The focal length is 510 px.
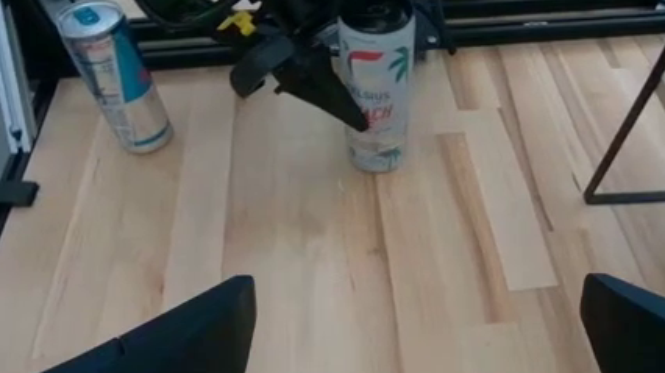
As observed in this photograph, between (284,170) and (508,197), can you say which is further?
(284,170)

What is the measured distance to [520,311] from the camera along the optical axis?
1.248ft

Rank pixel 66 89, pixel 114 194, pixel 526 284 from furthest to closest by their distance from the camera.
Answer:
pixel 66 89
pixel 114 194
pixel 526 284

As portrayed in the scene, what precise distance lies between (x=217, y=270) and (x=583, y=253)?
30.5 centimetres

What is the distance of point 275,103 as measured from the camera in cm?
54.1

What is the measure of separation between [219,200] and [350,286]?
14.9 cm

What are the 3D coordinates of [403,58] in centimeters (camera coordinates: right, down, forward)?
(5.6, -9.8, 39.1)

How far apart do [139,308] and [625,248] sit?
40.2 cm

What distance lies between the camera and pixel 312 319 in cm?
39.2

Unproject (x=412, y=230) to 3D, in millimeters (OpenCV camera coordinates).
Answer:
(71, 38, 433)

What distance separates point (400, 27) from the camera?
0.367 meters

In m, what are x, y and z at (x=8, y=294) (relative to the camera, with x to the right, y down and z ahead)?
(-0.260, 0.088, 0.426)

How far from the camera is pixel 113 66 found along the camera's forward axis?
0.431 m

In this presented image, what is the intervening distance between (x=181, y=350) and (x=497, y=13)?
0.617 meters

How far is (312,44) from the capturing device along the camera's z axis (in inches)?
15.07

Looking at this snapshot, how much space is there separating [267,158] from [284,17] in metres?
0.158

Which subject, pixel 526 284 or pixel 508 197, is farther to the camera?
pixel 508 197

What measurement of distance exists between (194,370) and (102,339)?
0.362 metres

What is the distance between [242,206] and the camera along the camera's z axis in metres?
0.462

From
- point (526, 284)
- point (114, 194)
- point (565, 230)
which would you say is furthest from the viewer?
point (114, 194)

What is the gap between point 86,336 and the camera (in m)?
0.399

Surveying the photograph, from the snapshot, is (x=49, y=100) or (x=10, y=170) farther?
(x=49, y=100)

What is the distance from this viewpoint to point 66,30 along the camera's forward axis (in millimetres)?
413
